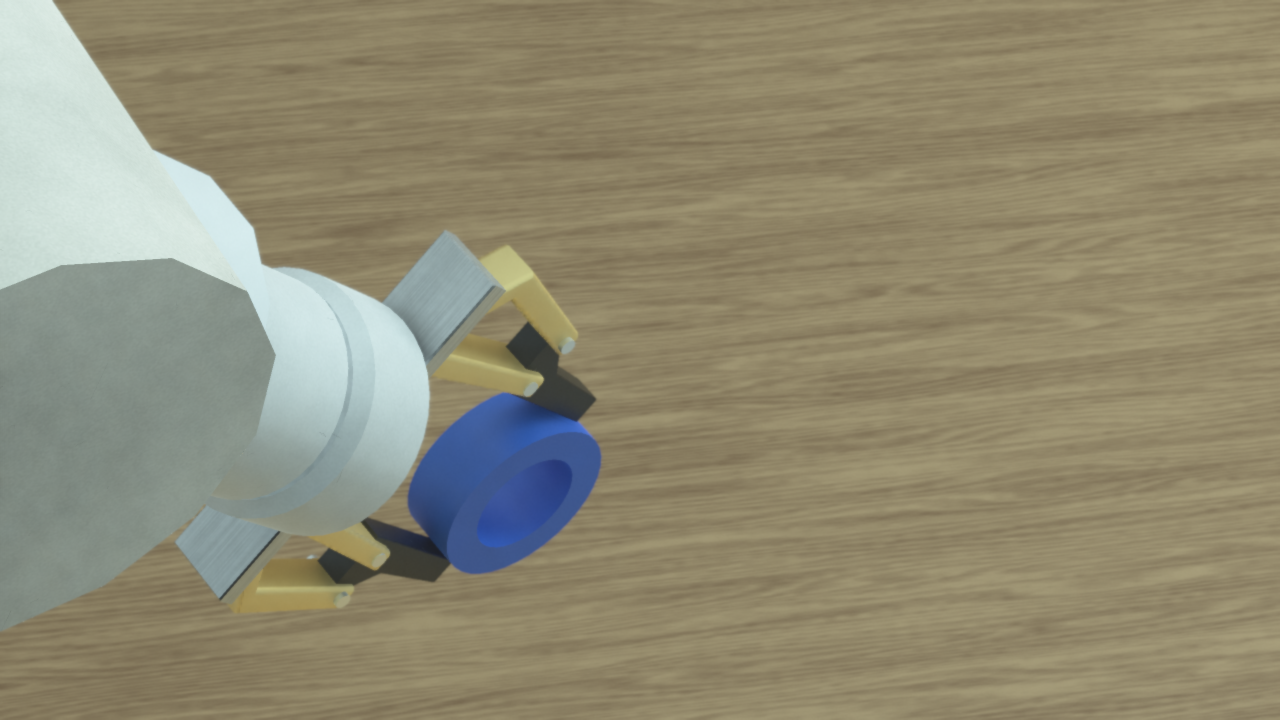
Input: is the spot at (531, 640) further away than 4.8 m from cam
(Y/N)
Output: N.
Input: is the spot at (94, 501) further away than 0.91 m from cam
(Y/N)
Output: N.
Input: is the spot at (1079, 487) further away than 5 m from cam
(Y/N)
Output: N.
